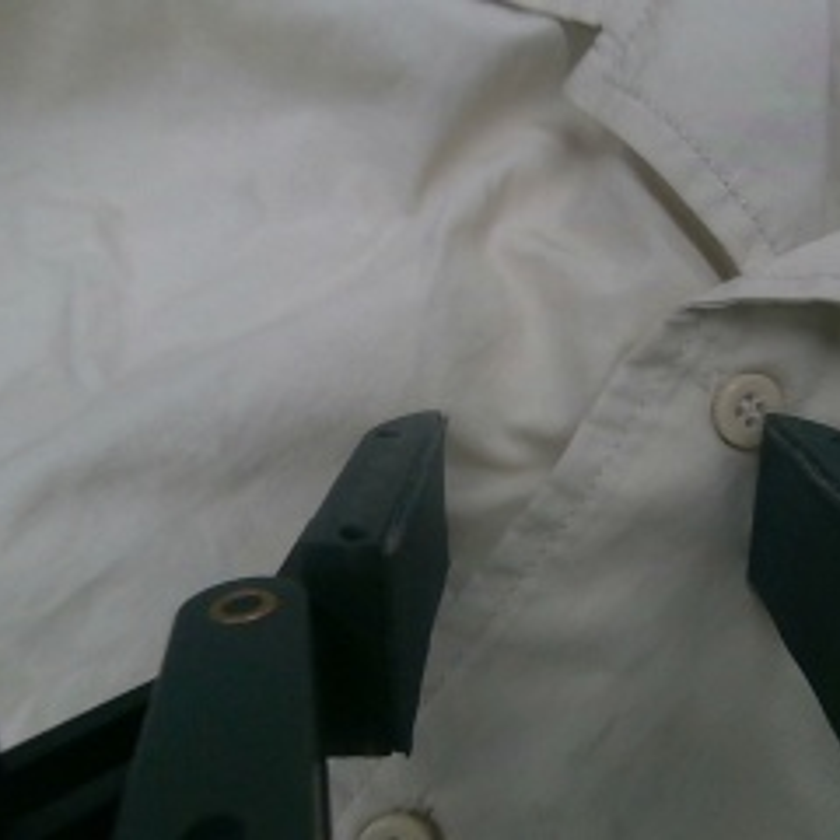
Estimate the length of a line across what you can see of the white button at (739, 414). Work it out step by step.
Physical span: about 1.1 cm
Opposite edges: (726, 438), (760, 377)
Span in the image = sqrt((760 - 726)^2 + (438 - 377)^2) = 70 px
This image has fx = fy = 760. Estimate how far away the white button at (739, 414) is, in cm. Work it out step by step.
Depth = focal length * physical span / span in the image = 760 * 1.1 / 70 = 11.9 cm
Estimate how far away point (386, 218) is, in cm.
13.6
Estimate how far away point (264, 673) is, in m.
0.061
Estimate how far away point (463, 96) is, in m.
0.135
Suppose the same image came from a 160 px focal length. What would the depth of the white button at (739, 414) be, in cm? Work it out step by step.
Depth = focal length * physical span / span in the image = 160 * 1.1 / 70 = 2.5 cm
